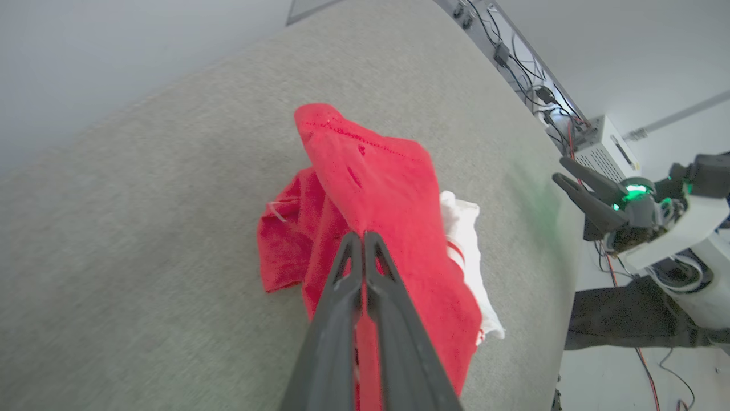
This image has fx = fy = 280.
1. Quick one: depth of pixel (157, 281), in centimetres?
It's 16.9 centimetres away.
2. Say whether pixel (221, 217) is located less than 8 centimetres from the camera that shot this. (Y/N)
N
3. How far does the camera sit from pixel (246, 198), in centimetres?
21.5 centimetres from the camera.
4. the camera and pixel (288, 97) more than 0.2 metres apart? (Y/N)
Y
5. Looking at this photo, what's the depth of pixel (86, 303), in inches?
About 5.9 inches from the camera.
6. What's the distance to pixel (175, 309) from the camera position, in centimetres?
Around 16.9 centimetres.
